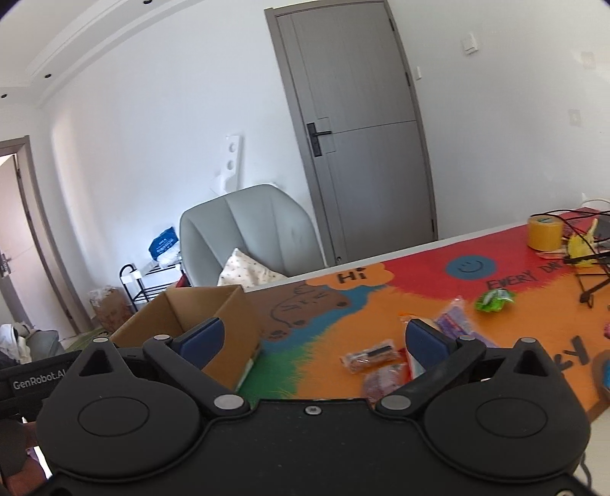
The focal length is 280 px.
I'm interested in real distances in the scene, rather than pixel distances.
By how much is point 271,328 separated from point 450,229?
1638 millimetres

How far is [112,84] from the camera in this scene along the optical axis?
151.5 cm

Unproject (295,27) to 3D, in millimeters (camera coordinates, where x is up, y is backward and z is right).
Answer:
(1492, -1465, -119)

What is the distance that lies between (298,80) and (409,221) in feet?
4.085

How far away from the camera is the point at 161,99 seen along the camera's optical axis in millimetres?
1605

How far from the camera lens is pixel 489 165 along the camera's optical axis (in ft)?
3.528

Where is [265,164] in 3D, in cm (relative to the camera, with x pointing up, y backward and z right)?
(57.4, -180.1, -31.3)

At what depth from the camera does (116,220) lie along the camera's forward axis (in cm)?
191.4

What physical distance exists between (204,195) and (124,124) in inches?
35.36

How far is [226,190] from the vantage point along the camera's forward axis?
1733 mm

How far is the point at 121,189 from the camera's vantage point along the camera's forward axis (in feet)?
5.986

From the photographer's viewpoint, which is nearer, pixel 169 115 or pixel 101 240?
pixel 169 115

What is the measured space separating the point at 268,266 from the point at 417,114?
1.489 m

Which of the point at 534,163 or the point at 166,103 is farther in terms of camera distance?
the point at 166,103

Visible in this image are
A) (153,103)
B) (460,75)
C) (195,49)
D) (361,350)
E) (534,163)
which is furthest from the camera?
(153,103)

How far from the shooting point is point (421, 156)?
1.793 m

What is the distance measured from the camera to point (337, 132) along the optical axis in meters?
1.738

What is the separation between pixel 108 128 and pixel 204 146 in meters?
0.903

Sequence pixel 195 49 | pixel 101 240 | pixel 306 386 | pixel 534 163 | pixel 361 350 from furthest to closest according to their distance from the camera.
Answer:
pixel 101 240 → pixel 195 49 → pixel 534 163 → pixel 361 350 → pixel 306 386

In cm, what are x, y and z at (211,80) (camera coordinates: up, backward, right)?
(115.1, -158.4, -68.6)

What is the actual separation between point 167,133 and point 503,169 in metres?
2.028

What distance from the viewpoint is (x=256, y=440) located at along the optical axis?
0.045 meters

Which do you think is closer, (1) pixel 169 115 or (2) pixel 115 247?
(1) pixel 169 115
